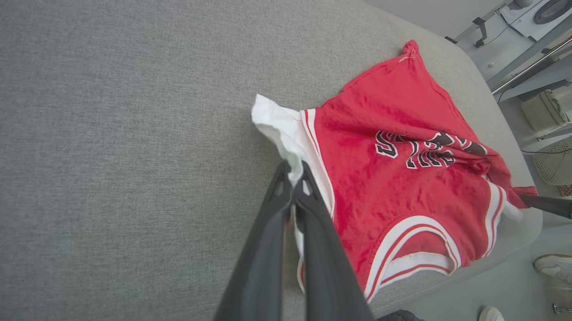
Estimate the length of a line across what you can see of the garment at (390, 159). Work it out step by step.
True size ≈ 25.0 cm
Opposite edges: (344, 87), (458, 266)
Size in pixels = √((458 − 344)² + (266 − 87)²) = 212 px
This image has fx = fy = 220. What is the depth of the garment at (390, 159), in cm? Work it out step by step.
Depth = focal length × true size / size in pixels = 220 × 25.0 / 212 = 25.9 cm
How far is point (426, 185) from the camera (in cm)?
25.3
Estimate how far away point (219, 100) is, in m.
0.19
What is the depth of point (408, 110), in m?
0.27
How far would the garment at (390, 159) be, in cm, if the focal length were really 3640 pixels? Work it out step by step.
Depth = focal length × true size / size in pixels = 3640 × 25.0 / 212 = 429.2 cm
